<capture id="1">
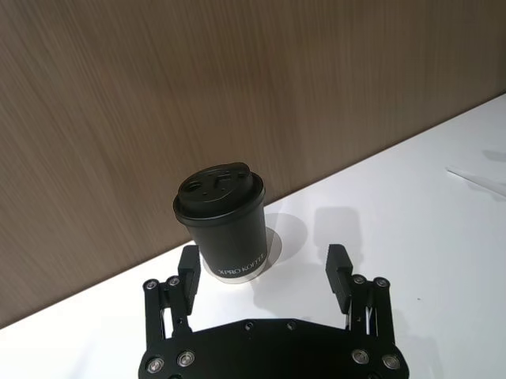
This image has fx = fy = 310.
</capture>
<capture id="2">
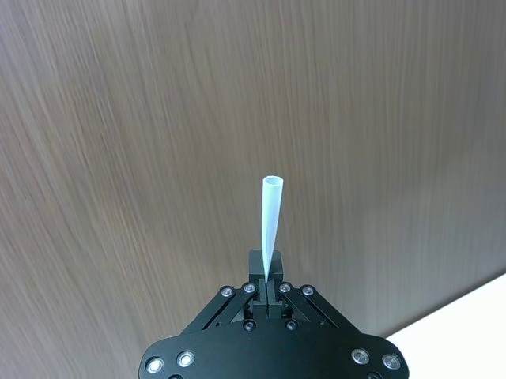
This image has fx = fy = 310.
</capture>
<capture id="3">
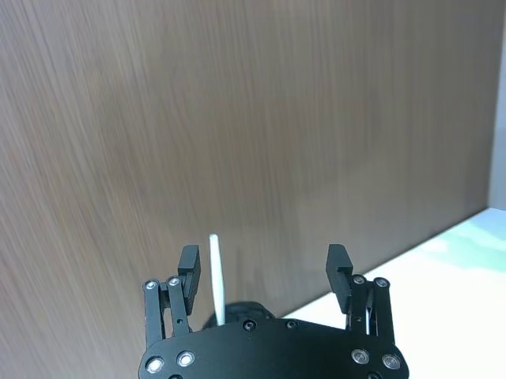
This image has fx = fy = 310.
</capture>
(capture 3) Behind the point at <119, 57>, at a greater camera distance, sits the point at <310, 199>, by 5.8 in.
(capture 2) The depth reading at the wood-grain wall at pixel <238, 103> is 9.3 in.
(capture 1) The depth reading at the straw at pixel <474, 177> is 15.5 in.
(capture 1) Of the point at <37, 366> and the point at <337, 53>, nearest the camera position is the point at <37, 366>.
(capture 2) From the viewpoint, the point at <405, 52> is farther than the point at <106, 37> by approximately 3.7 in.
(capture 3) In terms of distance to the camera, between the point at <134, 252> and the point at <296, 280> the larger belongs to the point at <296, 280>.
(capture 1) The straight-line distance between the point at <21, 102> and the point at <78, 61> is 2.4 in.
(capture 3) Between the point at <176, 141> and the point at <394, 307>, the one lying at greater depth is the point at <394, 307>.
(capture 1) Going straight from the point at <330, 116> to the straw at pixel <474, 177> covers 7.8 in.
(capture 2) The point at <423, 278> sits 15.7 in from the camera.
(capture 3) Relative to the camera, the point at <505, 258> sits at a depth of 21.6 in.
